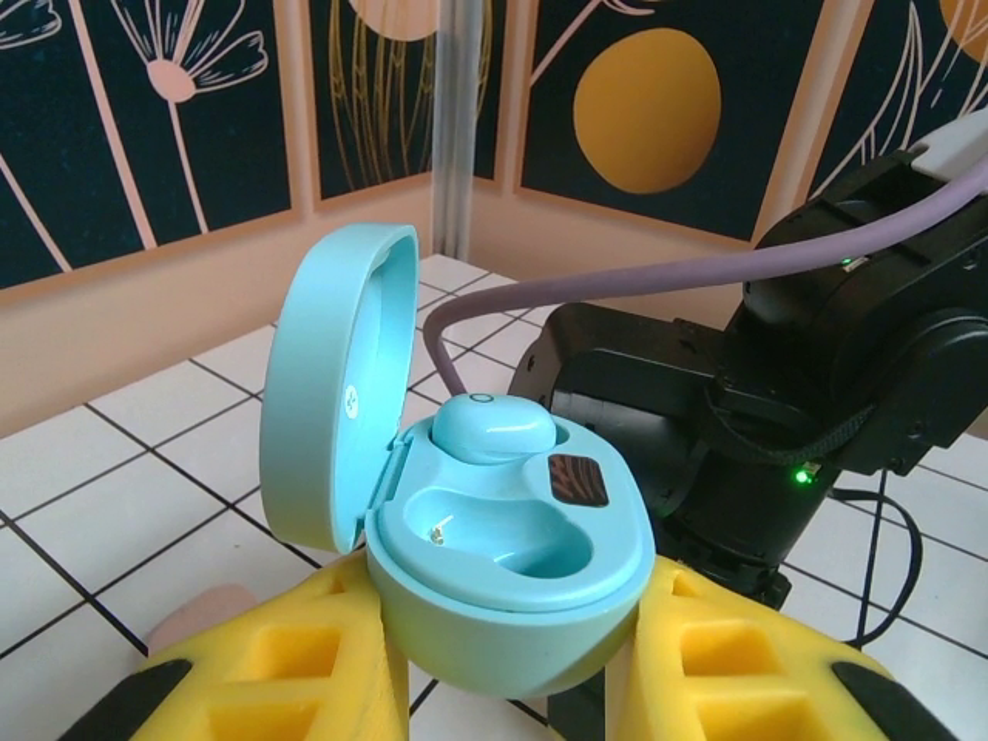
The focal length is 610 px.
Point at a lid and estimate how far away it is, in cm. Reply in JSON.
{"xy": [341, 348], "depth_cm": 7.8}
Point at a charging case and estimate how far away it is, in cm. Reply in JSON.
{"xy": [457, 556], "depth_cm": 7.8}
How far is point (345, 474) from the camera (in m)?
0.09
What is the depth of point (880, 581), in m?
0.43
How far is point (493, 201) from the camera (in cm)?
86.3
